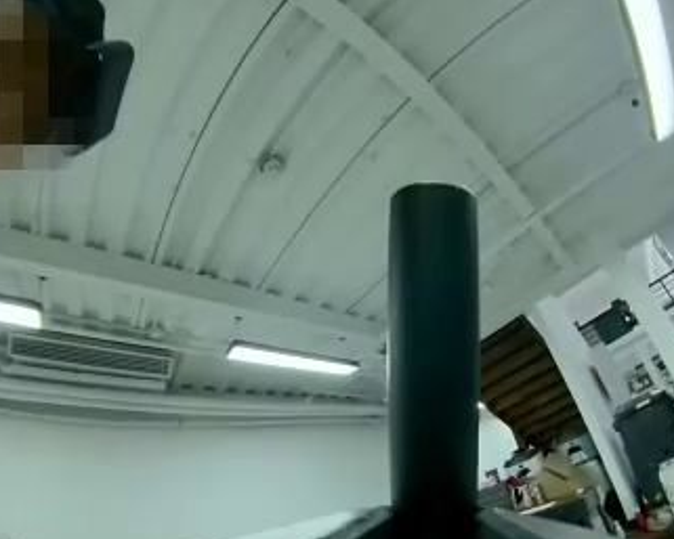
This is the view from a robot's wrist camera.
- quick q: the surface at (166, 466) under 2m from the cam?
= no
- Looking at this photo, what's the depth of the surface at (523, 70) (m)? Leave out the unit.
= 1.39
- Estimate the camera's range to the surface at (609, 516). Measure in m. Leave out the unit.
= 1.35
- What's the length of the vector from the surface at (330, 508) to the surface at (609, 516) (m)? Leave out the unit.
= 2.83
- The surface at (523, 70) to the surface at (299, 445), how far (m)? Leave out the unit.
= 3.81
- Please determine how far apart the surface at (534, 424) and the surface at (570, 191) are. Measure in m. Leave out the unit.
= 3.45
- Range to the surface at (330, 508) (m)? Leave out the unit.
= 2.85
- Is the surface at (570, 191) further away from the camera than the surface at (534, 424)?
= no
